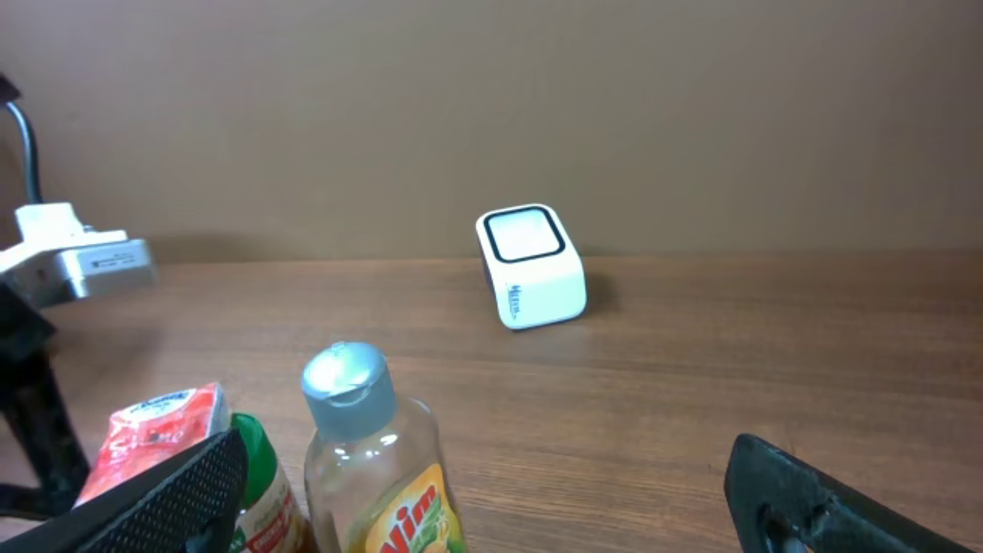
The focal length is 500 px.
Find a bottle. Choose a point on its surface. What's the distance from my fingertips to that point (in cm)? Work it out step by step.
Where the fingertips would meet: pixel (485, 458), depth ~ 9.5 cm
Bottle: pixel (380, 500), depth ~ 18.6 cm
Ahead = object depth - fingertip depth = 18.6 - 9.5 = 9.1 cm
Right of the fingertips ~ -4.0 cm
Down from the fingertips ~ 4.9 cm
Straight-line distance = sqrt(ahead**2 + right**2 + down**2) = sqrt(9.1**2 + (-4.0)**2 + 4.9**2) = 11.1 cm
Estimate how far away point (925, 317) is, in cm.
42.6
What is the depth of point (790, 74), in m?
0.488
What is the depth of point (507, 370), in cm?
44.1
